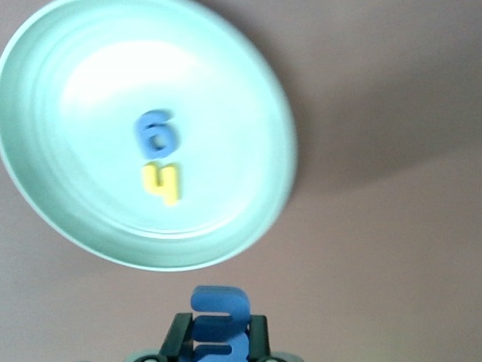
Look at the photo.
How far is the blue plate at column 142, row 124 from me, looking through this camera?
25.1 centimeters

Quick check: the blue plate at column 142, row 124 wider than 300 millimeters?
no

